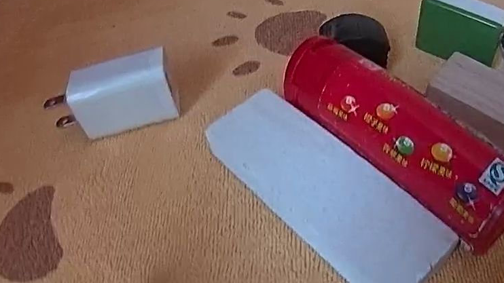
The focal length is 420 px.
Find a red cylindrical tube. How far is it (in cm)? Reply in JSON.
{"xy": [435, 159], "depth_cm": 11.4}
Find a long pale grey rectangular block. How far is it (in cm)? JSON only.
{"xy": [382, 242], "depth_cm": 11.7}
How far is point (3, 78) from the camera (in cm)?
22.1
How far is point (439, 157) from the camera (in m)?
0.113
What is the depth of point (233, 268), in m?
0.132
